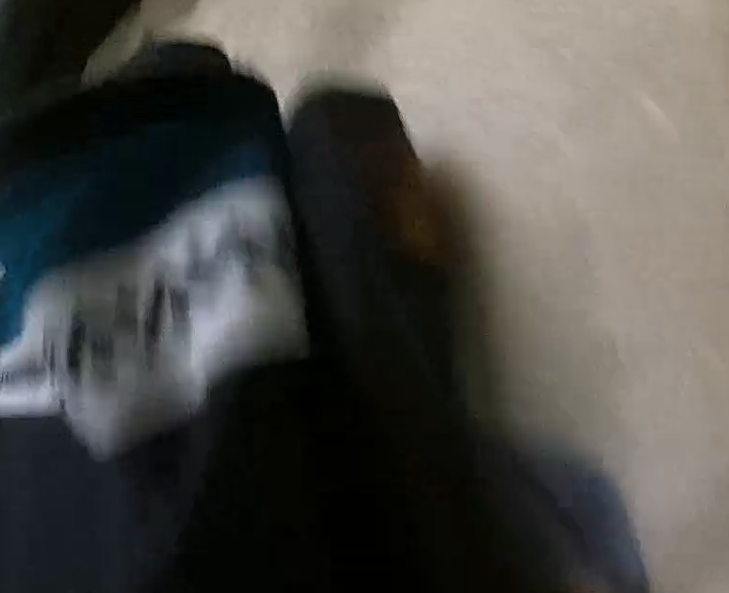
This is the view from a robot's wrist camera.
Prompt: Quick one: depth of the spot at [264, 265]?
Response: 0.086m

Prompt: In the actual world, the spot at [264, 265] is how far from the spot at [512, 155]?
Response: 0.042m

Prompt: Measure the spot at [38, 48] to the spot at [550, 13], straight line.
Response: 0.159m

